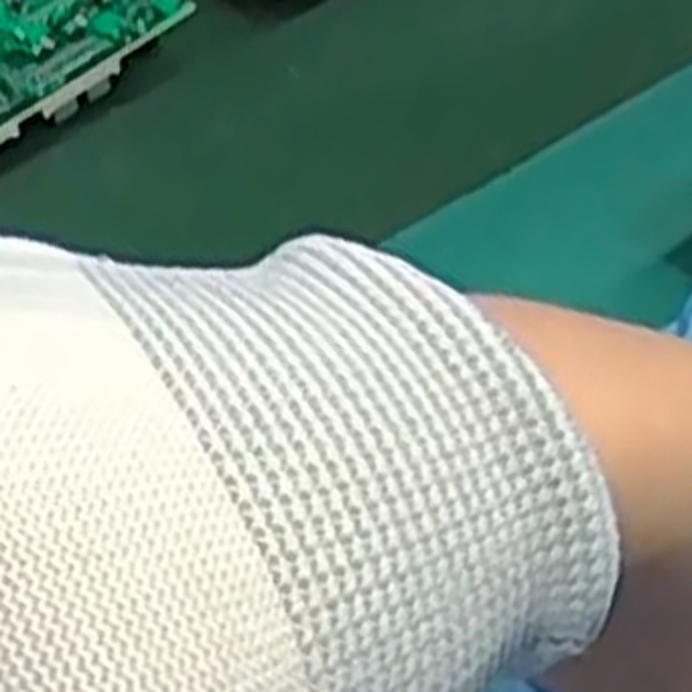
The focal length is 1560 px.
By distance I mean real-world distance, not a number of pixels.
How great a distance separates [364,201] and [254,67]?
7.0 cm

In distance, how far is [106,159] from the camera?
0.550 m

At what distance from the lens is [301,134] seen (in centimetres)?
60.1

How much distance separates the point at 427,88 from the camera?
0.626 meters

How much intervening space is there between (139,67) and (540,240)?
0.515 feet

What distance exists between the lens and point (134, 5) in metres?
0.556

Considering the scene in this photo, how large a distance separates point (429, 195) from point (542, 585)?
47.3cm

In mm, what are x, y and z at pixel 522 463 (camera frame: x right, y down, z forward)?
(19, 13, 170)

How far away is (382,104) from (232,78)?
0.218 ft

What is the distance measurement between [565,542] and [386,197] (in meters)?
0.462

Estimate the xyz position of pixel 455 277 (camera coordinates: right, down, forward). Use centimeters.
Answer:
(3.7, -2.3, 53.6)

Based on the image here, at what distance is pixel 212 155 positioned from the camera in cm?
57.7

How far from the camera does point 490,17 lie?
63.9 centimetres

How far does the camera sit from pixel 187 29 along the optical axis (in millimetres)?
569

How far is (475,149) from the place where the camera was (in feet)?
2.080

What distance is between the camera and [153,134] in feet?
1.860

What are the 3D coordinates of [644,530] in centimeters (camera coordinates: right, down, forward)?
(4.2, 2.6, 22.5)
